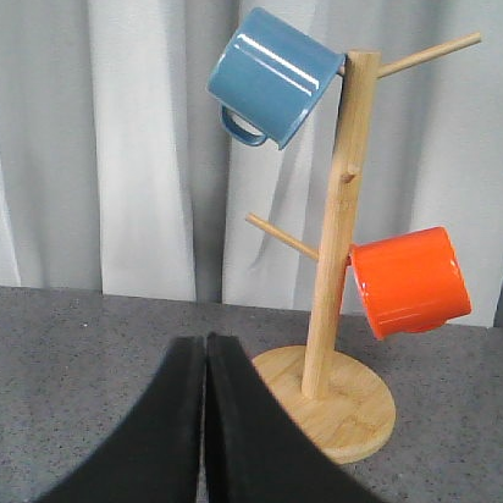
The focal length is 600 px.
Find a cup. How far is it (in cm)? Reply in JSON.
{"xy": [272, 72], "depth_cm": 37.4}
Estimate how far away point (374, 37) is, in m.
0.528
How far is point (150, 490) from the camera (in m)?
0.065
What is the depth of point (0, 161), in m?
0.601
